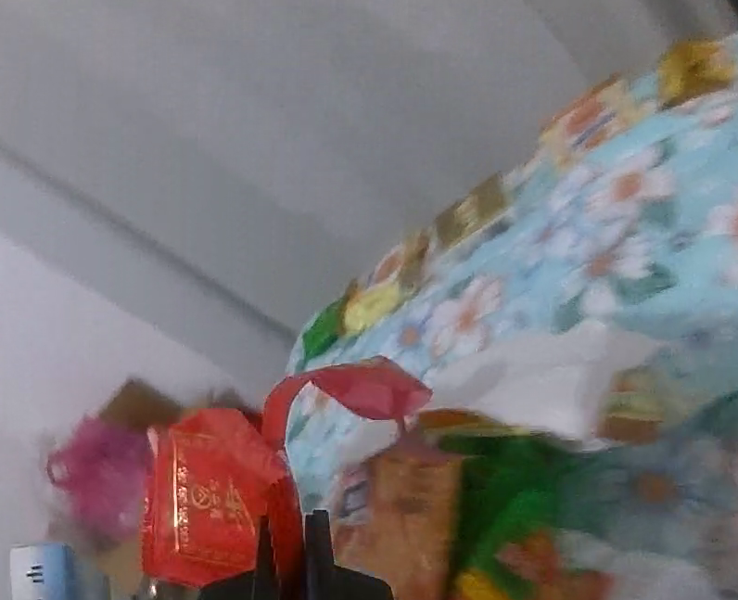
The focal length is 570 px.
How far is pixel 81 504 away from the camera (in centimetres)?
111.1

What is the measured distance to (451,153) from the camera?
109.3 cm

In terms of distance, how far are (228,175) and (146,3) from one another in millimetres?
403

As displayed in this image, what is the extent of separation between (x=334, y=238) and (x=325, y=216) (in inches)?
2.27

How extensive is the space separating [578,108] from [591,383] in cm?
25.9

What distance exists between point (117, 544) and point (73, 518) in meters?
0.17

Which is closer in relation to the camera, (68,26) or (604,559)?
(604,559)

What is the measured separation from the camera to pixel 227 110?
3.441ft

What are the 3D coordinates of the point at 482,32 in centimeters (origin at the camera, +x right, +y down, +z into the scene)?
(21.3, -48.7, 93.7)

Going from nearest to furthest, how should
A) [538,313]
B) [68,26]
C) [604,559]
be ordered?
[604,559] < [538,313] < [68,26]

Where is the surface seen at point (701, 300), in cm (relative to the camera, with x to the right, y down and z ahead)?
(16.7, -0.6, 25.1)

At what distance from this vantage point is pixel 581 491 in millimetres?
242

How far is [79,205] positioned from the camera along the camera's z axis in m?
1.16

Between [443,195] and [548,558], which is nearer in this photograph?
[548,558]

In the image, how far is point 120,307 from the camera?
1.13 metres

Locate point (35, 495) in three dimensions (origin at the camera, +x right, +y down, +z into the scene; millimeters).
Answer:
(-822, 463, 1165)

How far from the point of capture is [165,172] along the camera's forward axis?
44.35 inches

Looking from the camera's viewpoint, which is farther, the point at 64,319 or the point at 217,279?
the point at 217,279

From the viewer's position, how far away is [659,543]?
19.7cm

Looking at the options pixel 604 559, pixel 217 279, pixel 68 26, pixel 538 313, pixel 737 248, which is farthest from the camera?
pixel 217 279

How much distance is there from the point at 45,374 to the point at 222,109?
715mm

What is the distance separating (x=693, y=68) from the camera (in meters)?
0.33

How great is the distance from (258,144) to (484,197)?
2.470 ft
